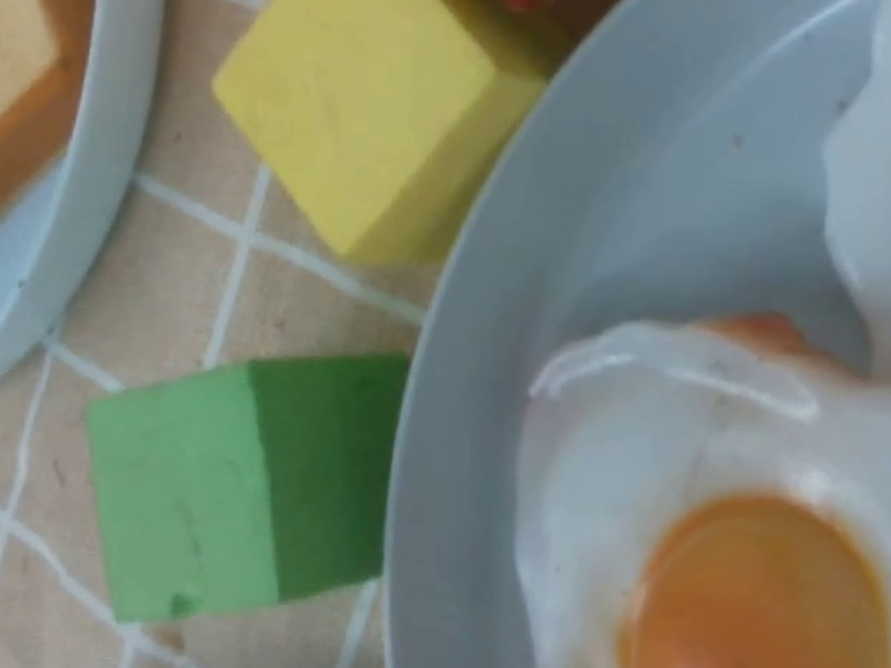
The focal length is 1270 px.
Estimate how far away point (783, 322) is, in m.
0.16
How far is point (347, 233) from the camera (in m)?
0.18
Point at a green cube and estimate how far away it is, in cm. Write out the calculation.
Position in the image: (244, 448)
Opposite edges: (243, 365), (271, 604)
Size in the image = sqrt((271 - 243)^2 + (604 - 365)^2) = 241 px
Actual size: about 3.4 cm
Distance from the camera = focal length * actual size / size in the image = 1270 * 3.4 / 241 = 17.9 cm
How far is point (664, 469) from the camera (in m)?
0.16
